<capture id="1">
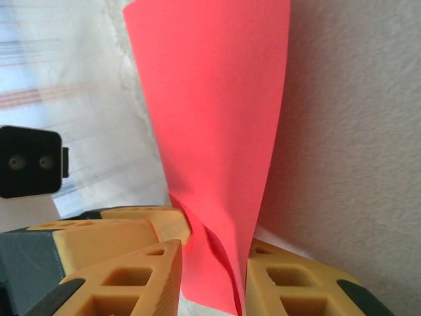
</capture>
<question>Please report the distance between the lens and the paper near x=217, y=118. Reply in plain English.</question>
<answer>I'd say 10 cm.</answer>
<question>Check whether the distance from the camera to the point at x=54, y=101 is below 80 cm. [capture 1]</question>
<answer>yes</answer>
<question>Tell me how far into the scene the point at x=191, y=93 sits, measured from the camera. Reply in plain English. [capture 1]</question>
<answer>Its depth is about 11 cm.</answer>
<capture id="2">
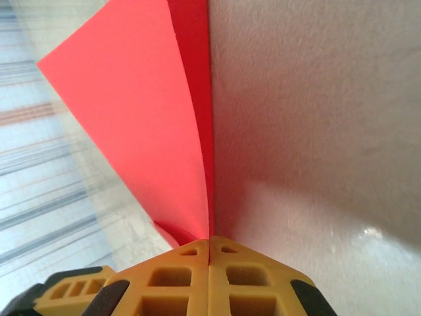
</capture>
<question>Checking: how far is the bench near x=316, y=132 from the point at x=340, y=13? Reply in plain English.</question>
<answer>3 cm</answer>
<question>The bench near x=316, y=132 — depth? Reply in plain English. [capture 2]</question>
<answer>Estimated at 9 cm.</answer>
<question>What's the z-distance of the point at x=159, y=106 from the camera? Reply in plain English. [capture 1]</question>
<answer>The camera is 13 cm from the point at x=159, y=106.</answer>
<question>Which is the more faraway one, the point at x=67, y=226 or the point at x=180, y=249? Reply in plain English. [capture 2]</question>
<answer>Probably the point at x=67, y=226.</answer>
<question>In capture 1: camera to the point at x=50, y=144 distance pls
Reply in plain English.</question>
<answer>Roughly 17 cm.</answer>
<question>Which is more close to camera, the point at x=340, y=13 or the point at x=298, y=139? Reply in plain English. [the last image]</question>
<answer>The point at x=340, y=13 is closer to the camera.</answer>
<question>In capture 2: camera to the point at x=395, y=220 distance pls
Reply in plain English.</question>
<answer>Its depth is about 8 cm.</answer>
